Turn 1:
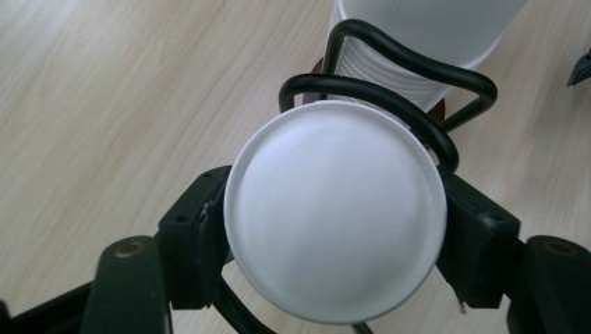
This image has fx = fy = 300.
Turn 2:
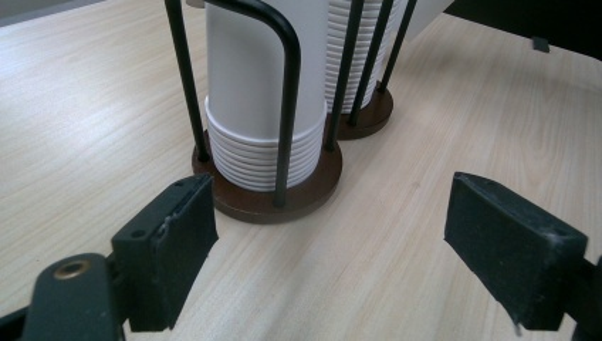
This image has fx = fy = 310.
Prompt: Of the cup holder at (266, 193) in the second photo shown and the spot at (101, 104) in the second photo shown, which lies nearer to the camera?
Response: The cup holder at (266, 193) in the second photo shown

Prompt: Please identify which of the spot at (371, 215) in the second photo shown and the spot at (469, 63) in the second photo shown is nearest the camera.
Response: The spot at (371, 215) in the second photo shown

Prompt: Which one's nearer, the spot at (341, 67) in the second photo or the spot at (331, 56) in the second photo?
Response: The spot at (341, 67) in the second photo

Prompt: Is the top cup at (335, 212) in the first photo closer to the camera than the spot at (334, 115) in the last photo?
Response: Yes

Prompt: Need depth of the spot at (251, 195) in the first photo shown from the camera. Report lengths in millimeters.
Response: About 77 mm

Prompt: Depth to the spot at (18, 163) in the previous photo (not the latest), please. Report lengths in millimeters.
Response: About 226 mm

